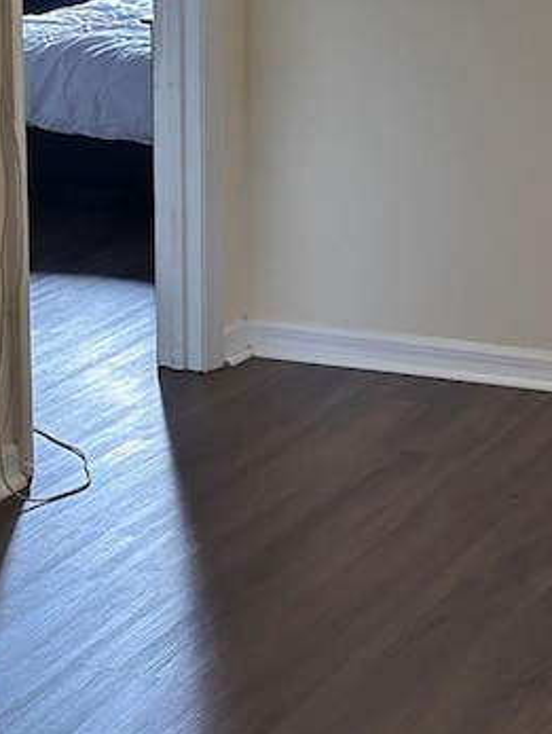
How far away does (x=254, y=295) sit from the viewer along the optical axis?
4.73 m

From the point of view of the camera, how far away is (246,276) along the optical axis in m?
4.72

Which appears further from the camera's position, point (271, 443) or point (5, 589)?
point (271, 443)

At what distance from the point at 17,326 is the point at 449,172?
41.5 inches

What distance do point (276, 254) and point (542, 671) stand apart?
5.41ft

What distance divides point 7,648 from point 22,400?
75cm

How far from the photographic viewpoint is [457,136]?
4476mm

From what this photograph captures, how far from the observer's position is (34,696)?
126 inches

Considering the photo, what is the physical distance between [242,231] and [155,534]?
109 centimetres

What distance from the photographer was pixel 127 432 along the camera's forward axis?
168 inches

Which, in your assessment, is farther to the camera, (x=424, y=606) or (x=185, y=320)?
(x=185, y=320)

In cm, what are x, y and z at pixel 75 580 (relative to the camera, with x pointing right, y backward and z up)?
(-33, -360, -35)

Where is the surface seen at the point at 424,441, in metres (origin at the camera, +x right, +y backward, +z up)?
(0.29, -4.21, -0.14)

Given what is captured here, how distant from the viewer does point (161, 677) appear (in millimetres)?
3247

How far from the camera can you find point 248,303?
4731 millimetres

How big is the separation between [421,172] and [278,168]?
331 millimetres

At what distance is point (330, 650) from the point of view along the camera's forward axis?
333 cm

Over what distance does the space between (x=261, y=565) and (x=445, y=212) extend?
1.17 m

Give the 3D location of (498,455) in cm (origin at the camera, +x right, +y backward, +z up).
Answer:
(42, -414, -17)

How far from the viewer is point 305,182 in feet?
15.2

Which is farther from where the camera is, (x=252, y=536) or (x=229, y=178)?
(x=229, y=178)
